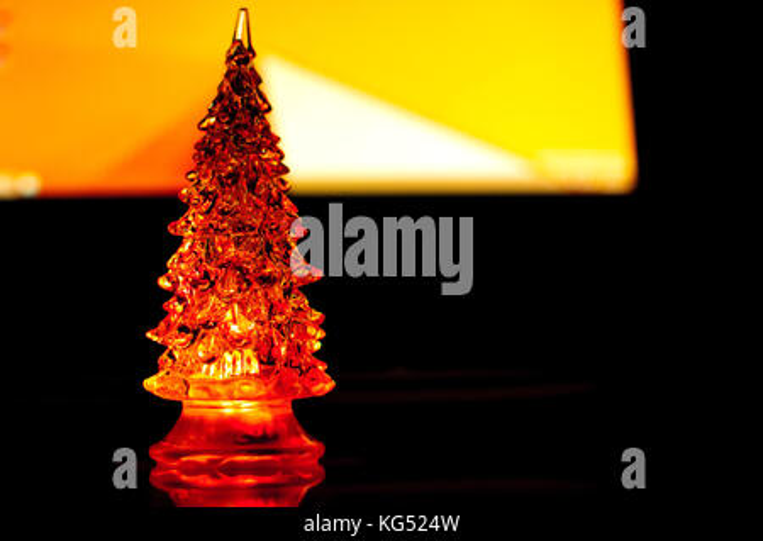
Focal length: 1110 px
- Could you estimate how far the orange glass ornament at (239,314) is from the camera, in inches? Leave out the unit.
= 11.4
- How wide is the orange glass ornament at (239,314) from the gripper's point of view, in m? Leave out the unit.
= 0.040
